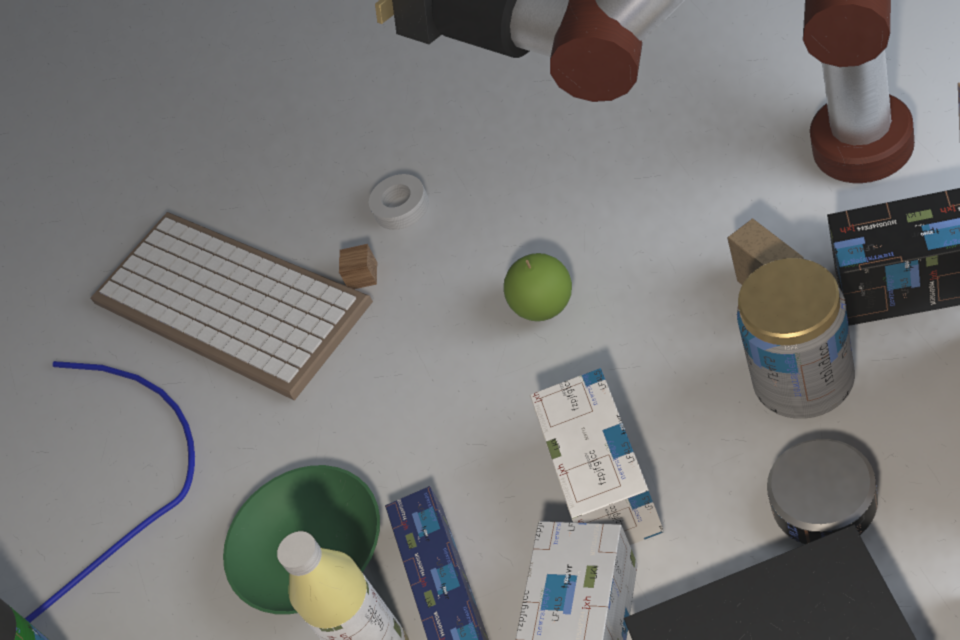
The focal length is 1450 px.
For this image, determine the depth of pixel (858, 96). Tell me briefly.
=> Along the camera's viewing axis, pixel (858, 96) is 1.30 metres out.
At what distance from the camera does the keyboard at (233, 303) appear? Tell me briefly.
=> The keyboard at (233, 303) has a depth from the camera of 1.48 metres.
Compute the norm of the vector from the box at (595, 456) to the block at (358, 266). Tell me briefly.
=> The straight-line distance between the box at (595, 456) and the block at (358, 266) is 0.38 metres.
